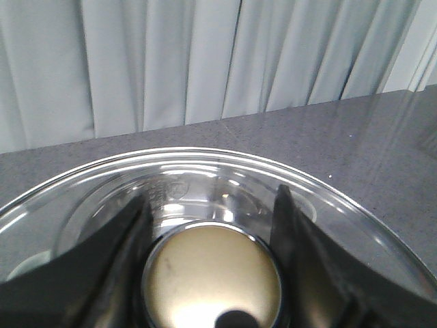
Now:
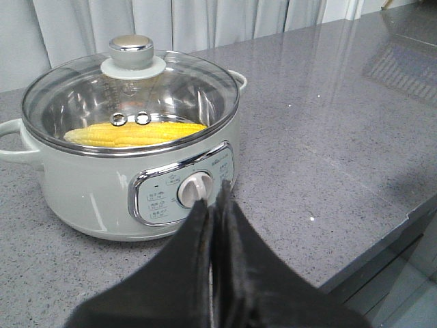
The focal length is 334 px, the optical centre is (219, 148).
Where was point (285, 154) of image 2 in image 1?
hidden
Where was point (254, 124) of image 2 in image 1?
hidden
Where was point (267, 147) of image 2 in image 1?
hidden
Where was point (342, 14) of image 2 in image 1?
[405, 83]
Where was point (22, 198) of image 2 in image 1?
hidden
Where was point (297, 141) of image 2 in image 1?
hidden
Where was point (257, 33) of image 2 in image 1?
[312, 98]
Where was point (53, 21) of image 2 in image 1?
[105, 83]
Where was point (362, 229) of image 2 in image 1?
out of view
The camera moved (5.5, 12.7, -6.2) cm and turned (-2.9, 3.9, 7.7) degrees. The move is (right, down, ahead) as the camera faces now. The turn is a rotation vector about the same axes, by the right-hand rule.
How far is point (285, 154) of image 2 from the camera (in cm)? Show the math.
In image 1: hidden, so can't triangulate
Depth ≈ 51.9 cm
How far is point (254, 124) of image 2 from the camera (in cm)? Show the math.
In image 1: hidden, so can't triangulate
Depth ≈ 58.8 cm
